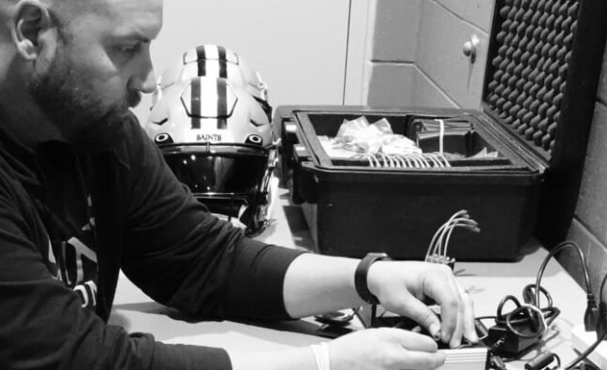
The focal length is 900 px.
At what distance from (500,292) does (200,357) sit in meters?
0.53

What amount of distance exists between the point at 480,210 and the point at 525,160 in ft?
0.40

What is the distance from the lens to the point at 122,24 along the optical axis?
1.06 metres

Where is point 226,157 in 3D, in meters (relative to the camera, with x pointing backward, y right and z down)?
(-1.54, -0.13, -0.05)

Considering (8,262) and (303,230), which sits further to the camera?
(303,230)

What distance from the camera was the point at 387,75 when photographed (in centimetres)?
263

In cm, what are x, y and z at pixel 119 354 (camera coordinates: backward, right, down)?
(-102, -21, 19)

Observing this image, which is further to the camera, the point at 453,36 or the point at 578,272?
the point at 453,36

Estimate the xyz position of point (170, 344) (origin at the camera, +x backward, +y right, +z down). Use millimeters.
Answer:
(-1134, -168, 202)

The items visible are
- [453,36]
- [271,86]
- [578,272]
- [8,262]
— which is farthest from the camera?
[271,86]

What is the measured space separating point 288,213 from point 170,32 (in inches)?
40.7

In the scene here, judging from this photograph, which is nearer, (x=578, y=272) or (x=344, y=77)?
(x=578, y=272)

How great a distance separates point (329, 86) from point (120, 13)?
165 cm

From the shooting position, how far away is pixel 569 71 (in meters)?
1.42

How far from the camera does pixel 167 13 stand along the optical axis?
255 centimetres

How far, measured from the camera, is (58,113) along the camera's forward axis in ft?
3.60

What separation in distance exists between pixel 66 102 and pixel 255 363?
0.39 m

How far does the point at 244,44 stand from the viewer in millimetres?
2606

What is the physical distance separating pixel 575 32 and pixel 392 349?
2.02ft

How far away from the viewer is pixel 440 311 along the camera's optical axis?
1175 mm

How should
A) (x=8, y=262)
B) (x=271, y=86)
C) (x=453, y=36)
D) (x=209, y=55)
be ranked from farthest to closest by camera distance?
(x=271, y=86)
(x=453, y=36)
(x=209, y=55)
(x=8, y=262)

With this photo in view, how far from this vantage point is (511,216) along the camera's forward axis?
1455mm

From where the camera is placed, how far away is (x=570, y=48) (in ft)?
4.70
